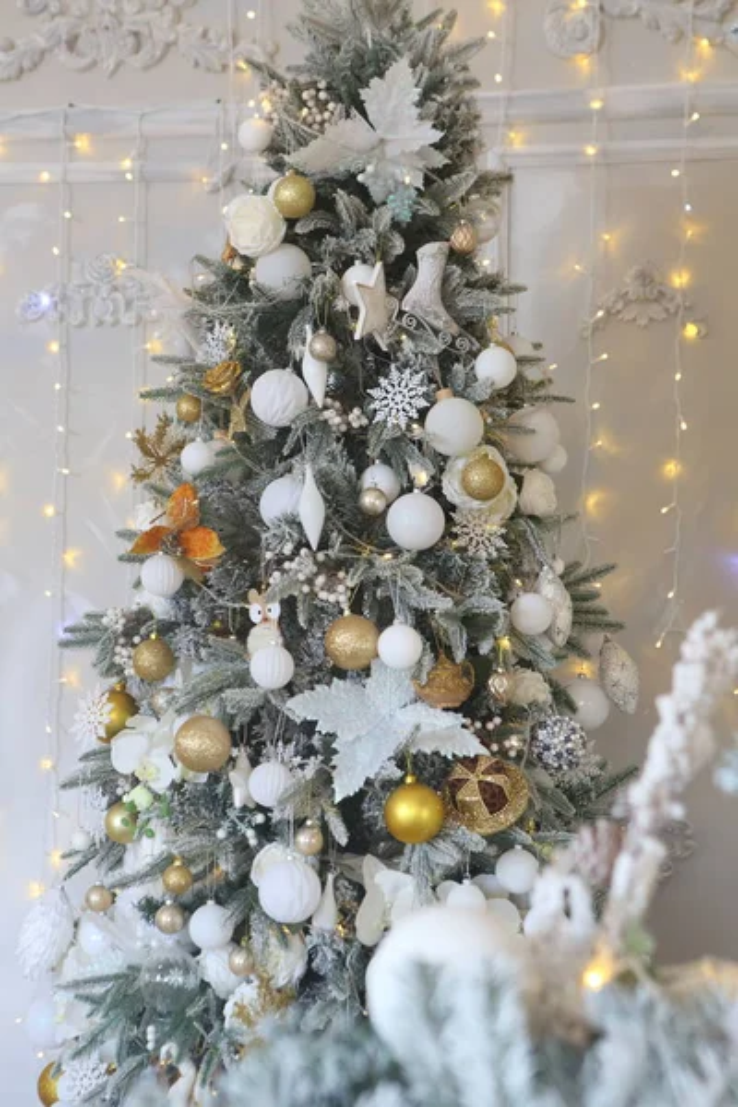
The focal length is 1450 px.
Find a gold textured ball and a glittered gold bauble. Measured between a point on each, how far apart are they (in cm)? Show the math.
Gold textured ball: at (414, 812), depth ≈ 168.4 cm
Glittered gold bauble: at (486, 794), depth ≈ 172.7 cm
Difference across the image ≈ 8.8 cm
Depth difference = 172.7 - 168.4 = 4.3 cm
Straight-line distance = √(difference across the image² + depth difference²) = √(8.8² + 4.3²) = 9.8 cm
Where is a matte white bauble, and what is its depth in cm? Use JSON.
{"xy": [290, 892], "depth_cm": 166.6}
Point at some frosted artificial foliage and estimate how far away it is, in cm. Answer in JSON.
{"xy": [379, 724], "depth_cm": 173.0}
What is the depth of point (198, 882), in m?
1.786
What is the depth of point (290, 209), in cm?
178.5
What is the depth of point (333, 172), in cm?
181.0
